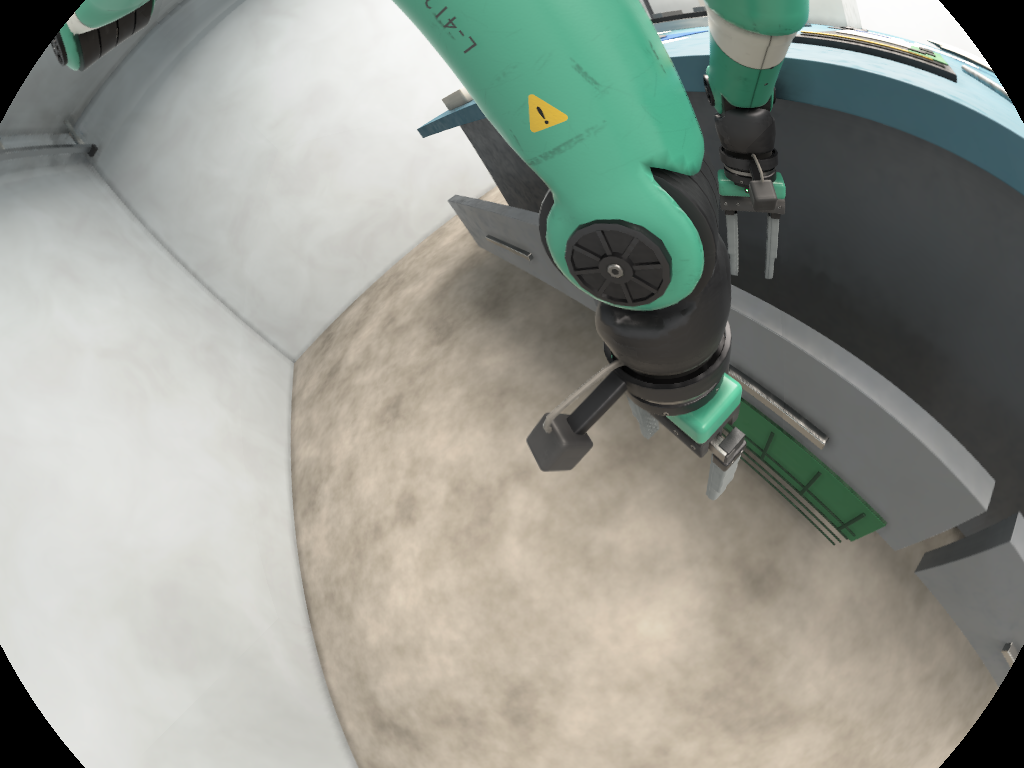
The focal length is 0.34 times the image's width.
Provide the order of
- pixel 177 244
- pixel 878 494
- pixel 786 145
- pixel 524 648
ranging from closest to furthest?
pixel 878 494 < pixel 786 145 < pixel 524 648 < pixel 177 244

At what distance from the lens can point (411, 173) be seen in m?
2.02

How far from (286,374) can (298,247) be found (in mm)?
898

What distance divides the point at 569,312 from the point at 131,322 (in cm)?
200.6

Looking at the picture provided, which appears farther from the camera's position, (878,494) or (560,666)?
(560,666)

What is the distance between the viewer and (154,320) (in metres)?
1.06

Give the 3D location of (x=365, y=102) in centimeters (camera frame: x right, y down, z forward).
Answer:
(-95.0, -182.4, 157.7)

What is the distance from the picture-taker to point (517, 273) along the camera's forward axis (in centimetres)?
148.7

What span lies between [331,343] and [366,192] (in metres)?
1.06

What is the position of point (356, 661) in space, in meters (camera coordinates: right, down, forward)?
(-0.494, 0.882, 0.772)

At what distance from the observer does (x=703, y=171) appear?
8.9cm

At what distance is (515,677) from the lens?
1.979ft

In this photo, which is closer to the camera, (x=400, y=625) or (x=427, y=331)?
(x=400, y=625)

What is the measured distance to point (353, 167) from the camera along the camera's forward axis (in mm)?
1810

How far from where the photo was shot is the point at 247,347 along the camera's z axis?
1828mm

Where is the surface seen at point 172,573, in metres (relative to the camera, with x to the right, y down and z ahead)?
(-1.031, 0.575, 0.567)

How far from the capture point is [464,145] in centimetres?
206.7

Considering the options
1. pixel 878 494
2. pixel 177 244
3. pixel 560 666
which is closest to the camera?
pixel 878 494

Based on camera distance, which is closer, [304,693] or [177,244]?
[304,693]

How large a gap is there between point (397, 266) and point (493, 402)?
1.66 m

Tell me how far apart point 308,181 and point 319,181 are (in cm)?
7.6

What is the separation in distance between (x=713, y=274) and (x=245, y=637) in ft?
4.43

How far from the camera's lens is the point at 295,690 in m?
0.63
